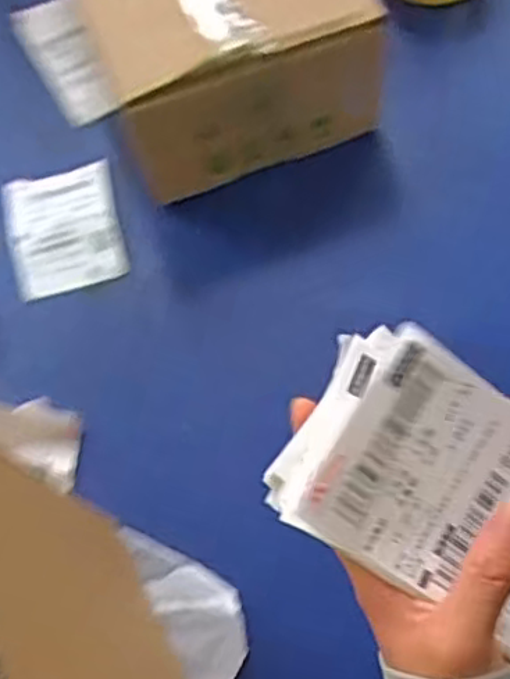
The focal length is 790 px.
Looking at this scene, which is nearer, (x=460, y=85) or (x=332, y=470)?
(x=332, y=470)

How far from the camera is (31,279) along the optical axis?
2.142 ft

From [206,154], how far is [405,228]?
15.8cm

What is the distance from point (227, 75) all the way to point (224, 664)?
39.8cm

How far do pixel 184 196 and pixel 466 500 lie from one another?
1.421ft

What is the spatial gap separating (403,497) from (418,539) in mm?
16

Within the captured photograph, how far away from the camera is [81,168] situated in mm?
685

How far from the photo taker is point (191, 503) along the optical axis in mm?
569

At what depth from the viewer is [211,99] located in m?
0.605

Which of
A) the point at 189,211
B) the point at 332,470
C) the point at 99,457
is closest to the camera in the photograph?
the point at 332,470

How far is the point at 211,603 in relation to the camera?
1.681 ft

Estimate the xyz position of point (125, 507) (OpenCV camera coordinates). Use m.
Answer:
(-0.090, 0.120, 0.559)

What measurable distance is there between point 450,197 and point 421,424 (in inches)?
15.88

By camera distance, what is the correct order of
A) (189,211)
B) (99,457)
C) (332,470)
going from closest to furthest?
(332,470) → (99,457) → (189,211)

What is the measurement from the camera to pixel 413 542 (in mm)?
262

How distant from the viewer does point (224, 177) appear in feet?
2.127

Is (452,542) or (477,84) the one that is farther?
(477,84)

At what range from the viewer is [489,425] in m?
0.275

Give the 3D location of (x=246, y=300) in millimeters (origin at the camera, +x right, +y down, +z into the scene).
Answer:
(-4, -25, 618)

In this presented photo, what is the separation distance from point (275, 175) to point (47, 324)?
0.690 feet

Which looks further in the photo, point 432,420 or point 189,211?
point 189,211

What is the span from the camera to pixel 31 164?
2.291ft

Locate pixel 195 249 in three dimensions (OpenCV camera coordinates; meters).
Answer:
(-0.042, -0.063, 0.635)
